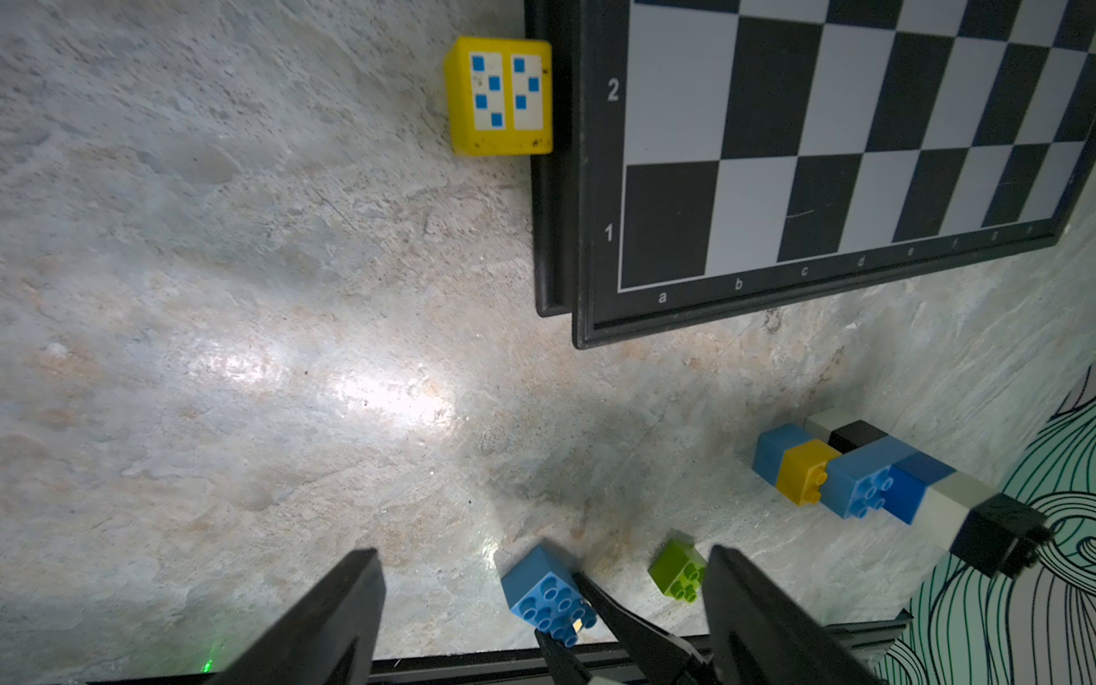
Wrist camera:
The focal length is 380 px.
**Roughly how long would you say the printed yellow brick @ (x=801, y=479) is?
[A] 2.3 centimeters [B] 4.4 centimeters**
B

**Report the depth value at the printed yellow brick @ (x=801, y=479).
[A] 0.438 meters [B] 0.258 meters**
B

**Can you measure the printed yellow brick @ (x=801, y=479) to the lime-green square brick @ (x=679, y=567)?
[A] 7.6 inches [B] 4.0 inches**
B

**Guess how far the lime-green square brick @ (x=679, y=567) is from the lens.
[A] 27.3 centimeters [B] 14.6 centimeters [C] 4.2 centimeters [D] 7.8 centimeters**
A

